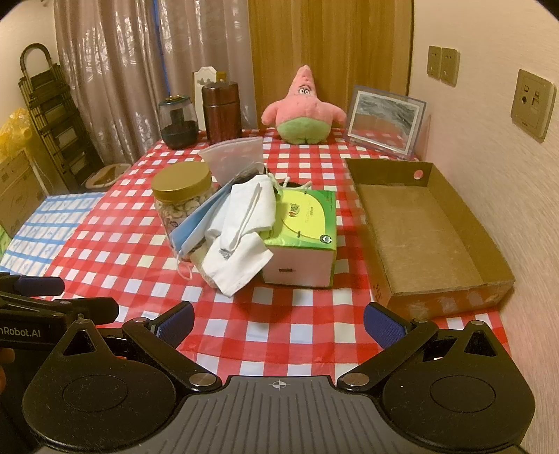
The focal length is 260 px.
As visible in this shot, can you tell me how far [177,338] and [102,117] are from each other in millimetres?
2363

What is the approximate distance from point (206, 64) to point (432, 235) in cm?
164.7

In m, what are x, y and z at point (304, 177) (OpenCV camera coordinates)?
(0.056, -0.145, 0.587)

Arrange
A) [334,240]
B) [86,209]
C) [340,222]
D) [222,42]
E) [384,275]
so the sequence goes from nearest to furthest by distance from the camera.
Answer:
[384,275]
[334,240]
[340,222]
[86,209]
[222,42]

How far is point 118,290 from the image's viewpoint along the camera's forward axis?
1.209 ft

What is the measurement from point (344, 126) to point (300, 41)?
0.311 m

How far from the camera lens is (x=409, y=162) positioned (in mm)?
505

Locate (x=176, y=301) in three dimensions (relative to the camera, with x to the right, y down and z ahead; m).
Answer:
(-0.151, 0.090, 0.358)

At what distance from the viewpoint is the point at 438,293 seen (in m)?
0.264

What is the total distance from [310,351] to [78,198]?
1501 millimetres

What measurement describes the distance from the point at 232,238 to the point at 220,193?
0.283ft

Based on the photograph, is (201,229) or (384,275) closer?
(384,275)

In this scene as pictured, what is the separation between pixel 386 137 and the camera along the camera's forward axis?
2.104 feet

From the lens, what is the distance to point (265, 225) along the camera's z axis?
308 mm

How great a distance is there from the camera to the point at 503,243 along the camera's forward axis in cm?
30.2

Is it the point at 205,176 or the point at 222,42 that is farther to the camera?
the point at 222,42

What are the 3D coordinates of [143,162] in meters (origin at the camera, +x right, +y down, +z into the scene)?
(-0.424, -0.244, 0.710)

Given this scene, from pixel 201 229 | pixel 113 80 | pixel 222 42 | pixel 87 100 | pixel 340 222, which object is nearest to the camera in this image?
pixel 201 229

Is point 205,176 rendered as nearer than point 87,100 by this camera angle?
Yes

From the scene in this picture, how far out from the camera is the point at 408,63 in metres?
0.612

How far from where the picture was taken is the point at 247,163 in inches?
15.37

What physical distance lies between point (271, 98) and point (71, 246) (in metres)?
0.724

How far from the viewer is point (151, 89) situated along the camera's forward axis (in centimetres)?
145.9
